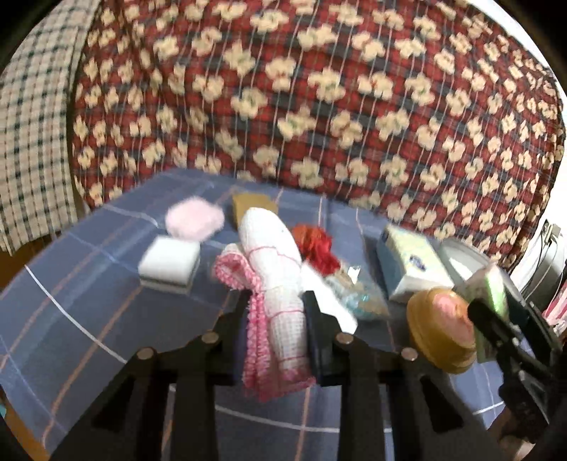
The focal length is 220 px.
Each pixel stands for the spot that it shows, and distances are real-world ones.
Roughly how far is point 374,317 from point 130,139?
0.704 metres

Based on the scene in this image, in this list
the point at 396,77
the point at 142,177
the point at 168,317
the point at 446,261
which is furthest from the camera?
the point at 142,177

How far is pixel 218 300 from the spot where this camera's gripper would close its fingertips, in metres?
0.096

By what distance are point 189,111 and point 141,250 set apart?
37.1 cm

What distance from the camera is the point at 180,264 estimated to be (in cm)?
20.1

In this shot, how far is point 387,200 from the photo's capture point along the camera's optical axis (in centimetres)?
47.2

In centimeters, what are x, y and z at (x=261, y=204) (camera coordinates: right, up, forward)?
(-2.3, 5.6, 31.1)

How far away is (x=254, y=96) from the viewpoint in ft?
1.223

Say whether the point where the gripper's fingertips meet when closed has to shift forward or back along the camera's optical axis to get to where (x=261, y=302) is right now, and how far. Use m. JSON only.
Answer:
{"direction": "back", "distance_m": 0.025}

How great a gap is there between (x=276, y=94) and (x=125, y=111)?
449 millimetres

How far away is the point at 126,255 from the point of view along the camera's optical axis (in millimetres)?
216

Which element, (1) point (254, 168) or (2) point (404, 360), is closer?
(2) point (404, 360)

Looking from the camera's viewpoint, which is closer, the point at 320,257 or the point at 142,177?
the point at 320,257

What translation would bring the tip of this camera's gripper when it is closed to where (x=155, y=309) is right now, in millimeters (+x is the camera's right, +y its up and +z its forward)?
(-114, -28, 43)

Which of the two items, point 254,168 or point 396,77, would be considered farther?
point 254,168

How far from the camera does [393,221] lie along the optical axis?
505 millimetres

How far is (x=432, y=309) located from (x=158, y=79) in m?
0.682

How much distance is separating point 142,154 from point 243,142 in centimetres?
32.0

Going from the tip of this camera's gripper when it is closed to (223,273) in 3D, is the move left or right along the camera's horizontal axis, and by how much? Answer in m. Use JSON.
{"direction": "left", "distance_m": 0.032}

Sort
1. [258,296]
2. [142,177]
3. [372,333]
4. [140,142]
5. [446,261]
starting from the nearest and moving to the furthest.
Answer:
[258,296], [372,333], [446,261], [140,142], [142,177]

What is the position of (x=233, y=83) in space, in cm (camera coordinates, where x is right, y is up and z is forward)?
(-9.3, 33.4, 36.0)

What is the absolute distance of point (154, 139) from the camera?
482 mm

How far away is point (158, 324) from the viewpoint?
162mm

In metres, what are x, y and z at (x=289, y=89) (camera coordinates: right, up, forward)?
(0.025, 0.306, 0.355)

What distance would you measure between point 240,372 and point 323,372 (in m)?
0.033

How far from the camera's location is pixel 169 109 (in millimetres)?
432

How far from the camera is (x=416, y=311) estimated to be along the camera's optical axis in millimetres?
183
